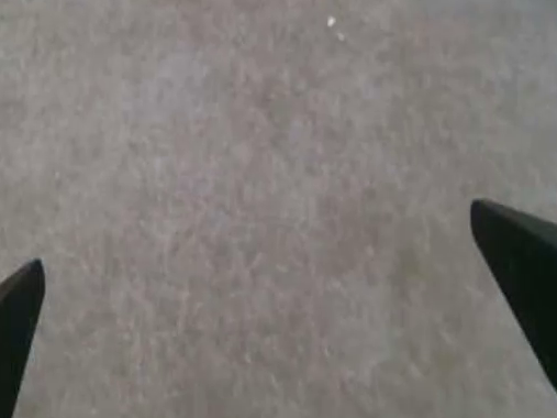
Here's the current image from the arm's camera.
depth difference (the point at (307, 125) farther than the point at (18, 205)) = 64 millimetres
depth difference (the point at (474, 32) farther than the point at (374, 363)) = 173 millimetres
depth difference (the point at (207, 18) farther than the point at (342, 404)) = 164 millimetres
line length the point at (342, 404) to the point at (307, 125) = 158 millimetres
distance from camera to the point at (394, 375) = 292 millimetres
